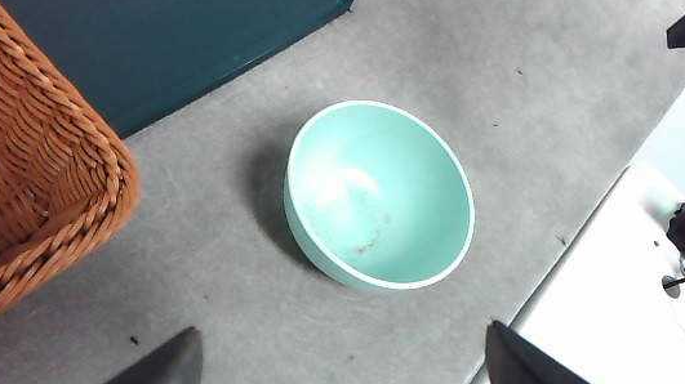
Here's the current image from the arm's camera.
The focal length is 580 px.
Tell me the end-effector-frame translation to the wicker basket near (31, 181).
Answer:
left 6.4 inches, down 1.0 inches and forward 7.1 inches
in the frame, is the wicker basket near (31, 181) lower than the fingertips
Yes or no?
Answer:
no
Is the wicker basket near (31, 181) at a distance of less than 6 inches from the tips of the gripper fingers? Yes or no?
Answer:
no
